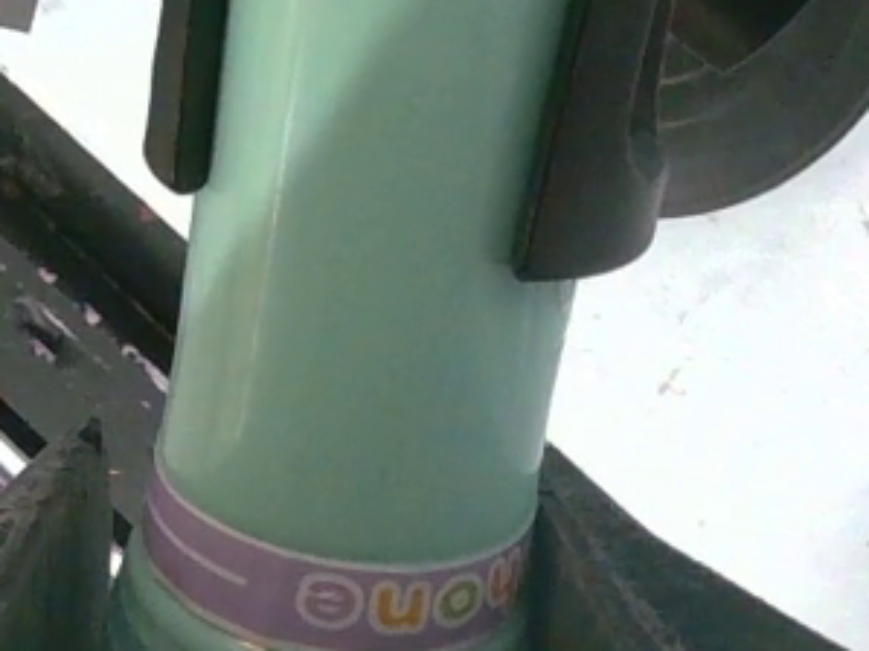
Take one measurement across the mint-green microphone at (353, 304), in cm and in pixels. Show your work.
Actual span ≈ 3.3 cm
Endpoints: (183, 280), (563, 335)
Apparent span = √((563 − 183)² + (335 − 280)²) = 384 px
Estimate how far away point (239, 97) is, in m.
0.10
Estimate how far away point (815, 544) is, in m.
0.30
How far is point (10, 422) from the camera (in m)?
0.37
